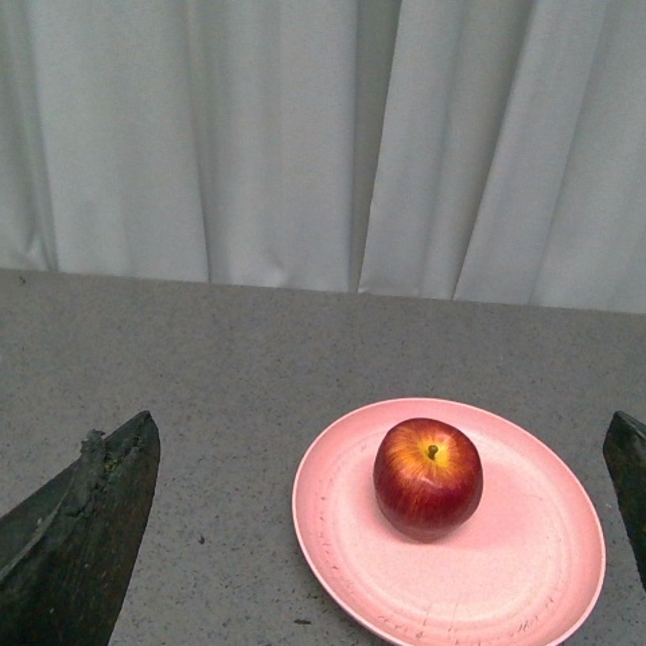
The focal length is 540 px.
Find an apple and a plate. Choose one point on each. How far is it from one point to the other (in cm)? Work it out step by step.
Apple: at (427, 471), depth ~ 36.4 cm
Plate: at (513, 579), depth ~ 37.2 cm
Gap across the image ~ 10.0 cm
Depth gap = 37.2 - 36.4 = 0.8 cm
Straight-line distance = sqrt(gap across the image**2 + depth gap**2) = sqrt(10.0**2 + 0.8**2) = 10.0 cm
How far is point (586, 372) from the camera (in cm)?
60.2
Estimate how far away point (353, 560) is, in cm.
37.7
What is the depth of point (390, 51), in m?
0.574
